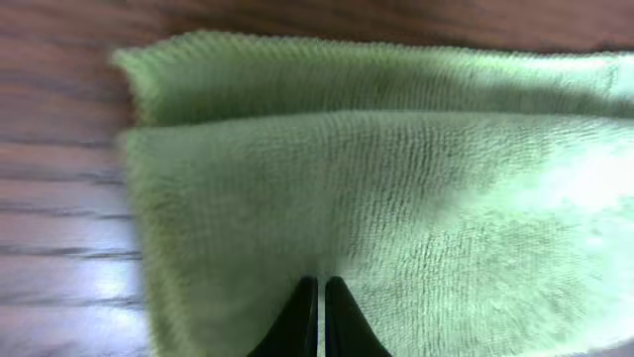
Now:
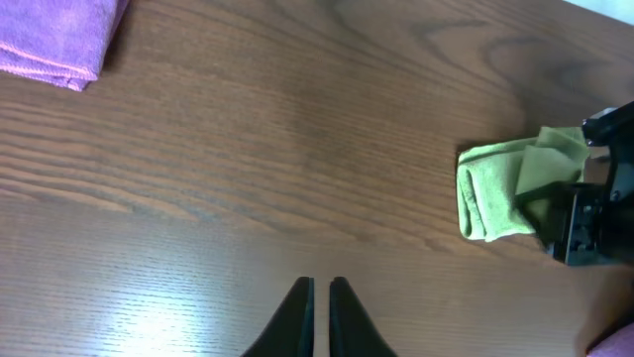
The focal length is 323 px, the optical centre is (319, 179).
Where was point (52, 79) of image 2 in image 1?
out of view
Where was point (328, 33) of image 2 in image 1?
out of view
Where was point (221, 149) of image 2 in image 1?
out of view
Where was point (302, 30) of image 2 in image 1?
out of view
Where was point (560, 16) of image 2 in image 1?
out of view
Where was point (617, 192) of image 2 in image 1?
moved
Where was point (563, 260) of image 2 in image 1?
moved
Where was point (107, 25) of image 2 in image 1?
out of view
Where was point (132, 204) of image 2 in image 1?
out of view
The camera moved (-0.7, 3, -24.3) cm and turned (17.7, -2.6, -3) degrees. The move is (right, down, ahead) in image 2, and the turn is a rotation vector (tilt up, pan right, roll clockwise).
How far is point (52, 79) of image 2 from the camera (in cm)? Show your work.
In image 1: out of view, so can't triangulate
Depth ≈ 28.4 cm
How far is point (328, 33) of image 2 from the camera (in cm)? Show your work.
In image 1: out of view, so can't triangulate
Depth ≈ 35.4 cm
